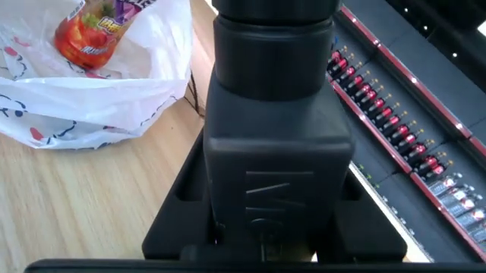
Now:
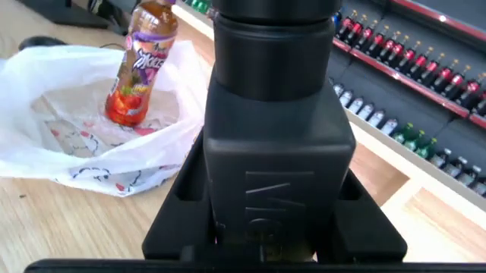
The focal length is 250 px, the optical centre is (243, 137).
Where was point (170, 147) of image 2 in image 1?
[126, 106]
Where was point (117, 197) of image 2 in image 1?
[27, 146]
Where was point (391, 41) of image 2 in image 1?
[370, 85]
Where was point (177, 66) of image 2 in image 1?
[163, 21]
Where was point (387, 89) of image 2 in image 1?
[353, 128]
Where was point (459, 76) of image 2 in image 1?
[415, 136]
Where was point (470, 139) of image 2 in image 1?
[408, 194]
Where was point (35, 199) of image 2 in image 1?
out of view
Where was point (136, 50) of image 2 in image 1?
out of view
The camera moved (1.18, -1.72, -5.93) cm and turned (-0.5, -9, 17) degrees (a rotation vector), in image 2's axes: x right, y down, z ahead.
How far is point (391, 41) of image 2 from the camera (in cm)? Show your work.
In image 1: (370, 85)
Lens distortion: small
Without the rotation = (370, 85) rotated by (0.5, 9, -17) degrees = (400, 33)
Shift in x = 400 - 391 = 9 px, too small to triangulate
Estimated depth ≈ 152.7 cm
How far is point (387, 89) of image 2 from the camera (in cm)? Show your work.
In image 1: (353, 128)
Lens distortion: small
Without the rotation = (353, 128) rotated by (0.5, 9, -17) degrees = (395, 84)
Shift in x = 395 - 387 = 8 px, too small to triangulate
Estimated depth ≈ 166.9 cm
